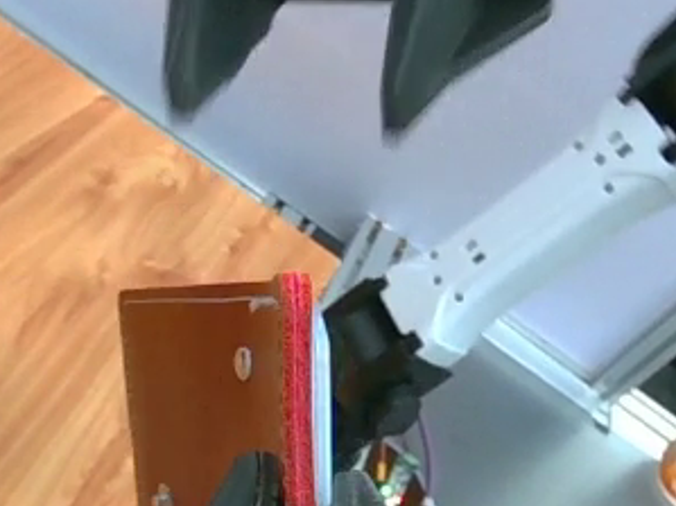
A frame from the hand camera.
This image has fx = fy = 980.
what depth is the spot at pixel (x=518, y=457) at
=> 33.3 inches
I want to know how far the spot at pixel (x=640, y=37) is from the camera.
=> 32.4 inches
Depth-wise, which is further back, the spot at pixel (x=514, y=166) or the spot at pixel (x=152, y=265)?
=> The spot at pixel (x=514, y=166)
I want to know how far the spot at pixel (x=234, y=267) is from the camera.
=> 32.2 inches
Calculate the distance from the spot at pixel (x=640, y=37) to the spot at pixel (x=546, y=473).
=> 14.8 inches
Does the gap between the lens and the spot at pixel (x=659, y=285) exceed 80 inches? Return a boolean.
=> False
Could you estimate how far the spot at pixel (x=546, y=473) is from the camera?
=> 33.6 inches
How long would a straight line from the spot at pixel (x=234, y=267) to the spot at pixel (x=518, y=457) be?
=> 11.7 inches
